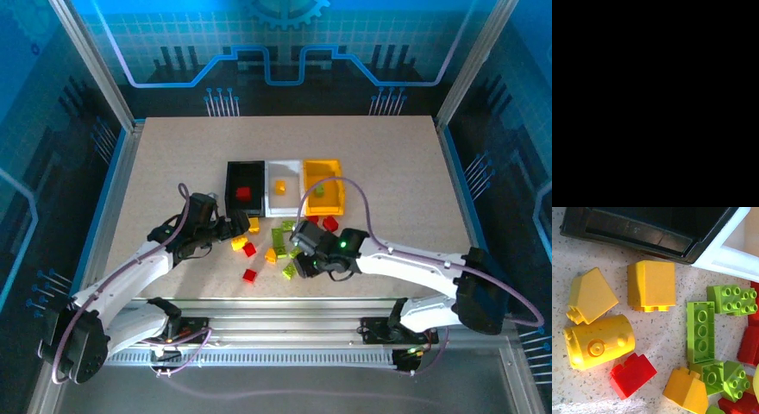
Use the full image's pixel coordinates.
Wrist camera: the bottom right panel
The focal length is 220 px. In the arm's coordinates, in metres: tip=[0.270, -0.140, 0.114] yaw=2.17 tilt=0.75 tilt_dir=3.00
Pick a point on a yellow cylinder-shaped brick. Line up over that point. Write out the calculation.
Yellow cylinder-shaped brick: at (598, 341)
Spot straight below the gripper: (592, 346)
Gap right in the picture ≈ 0.004 m
Gap up in the picture ≈ 0.002 m
Picture right, in the arm's axes = (cos(yaw), sin(yaw)) = (cos(2.17), sin(2.17)) = (-0.564, 0.826)
Picture up, in the arm's axes = (-sin(yaw), cos(yaw)) = (-0.826, -0.564)
Move = gap right × picture right + gap up × picture up = 0.004 × (-0.564, 0.826) + 0.002 × (-0.826, -0.564) = (-0.004, 0.002) m
Target = tip + move = (0.270, -0.140) + (-0.004, 0.002) = (0.266, -0.138) m
Distance to move = √((-0.004)² + 0.002²) = 0.004 m
Lined up before moving (within 0.02 m)? 0.004 < 0.02, so yes
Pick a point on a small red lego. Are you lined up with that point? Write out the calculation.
Small red lego: at (633, 374)
Spot straight below the gripper: (592, 346)
Gap right in the picture ≈ 0.032 m
Gap up in the picture ≈ -0.026 m
Picture right, in the arm's axes = (cos(yaw), sin(yaw)) = (cos(2.17), sin(2.17)) = (-0.564, 0.826)
Picture up, in the arm's axes = (-sin(yaw), cos(yaw)) = (-0.826, -0.564)
Move = gap right × picture right + gap up × picture up = 0.032 × (-0.564, 0.826) + (-0.026) × (-0.826, -0.564) = (0.003, 0.041) m
Target = tip + move = (0.270, -0.140) + (0.003, 0.041) = (0.273, -0.099) m
Distance to move = √(0.003² + 0.041²) = 0.041 m
Lined up (within 0.02 m)? 0.041 ≥ 0.02, so no
